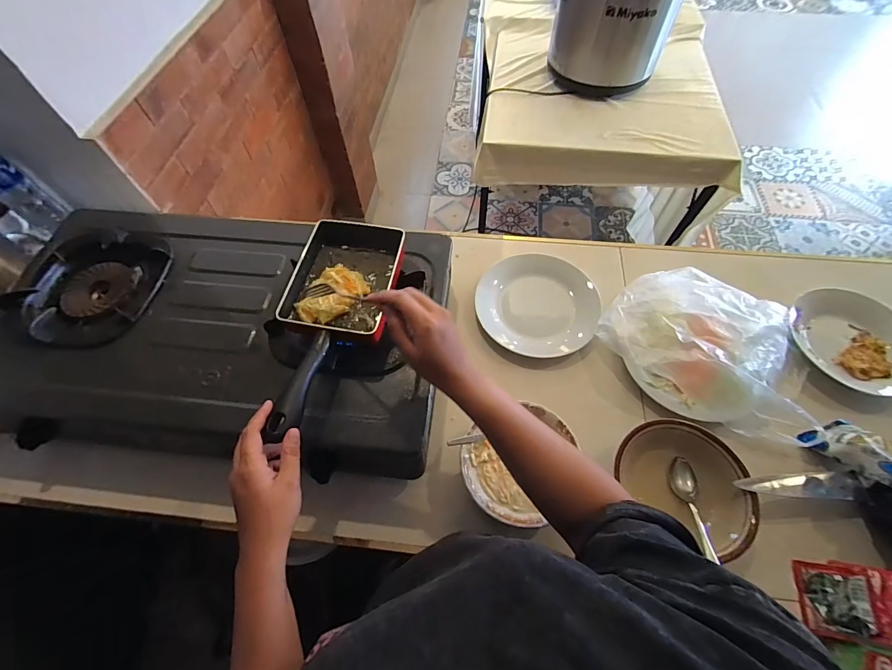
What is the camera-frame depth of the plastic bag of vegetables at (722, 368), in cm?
63.2
